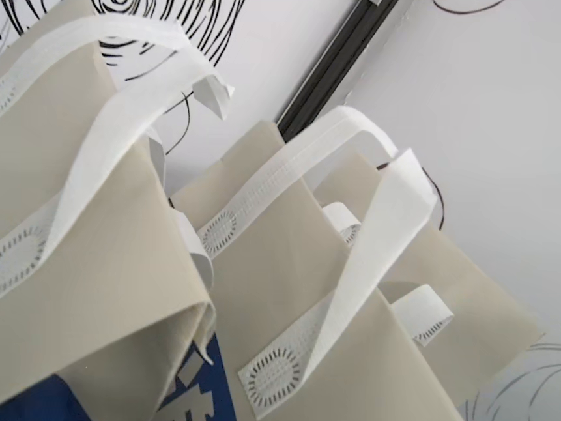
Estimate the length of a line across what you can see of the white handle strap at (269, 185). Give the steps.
Actual size ≈ 10.3 cm
Endpoints: (211, 219), (377, 125)
Size in pixels = √((377 − 211)² + (219 − 125)²) = 191 px
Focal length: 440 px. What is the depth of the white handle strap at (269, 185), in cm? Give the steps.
Distance from the camera = focal length × actual size ÷ size in pixels = 440 × 10.3 ÷ 191 = 23.7 cm
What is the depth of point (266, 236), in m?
0.227
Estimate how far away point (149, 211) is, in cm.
13.1
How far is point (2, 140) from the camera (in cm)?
18.5
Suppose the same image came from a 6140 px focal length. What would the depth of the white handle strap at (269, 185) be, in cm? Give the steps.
Distance from the camera = focal length × actual size ÷ size in pixels = 6140 × 10.3 ÷ 191 = 331.1 cm
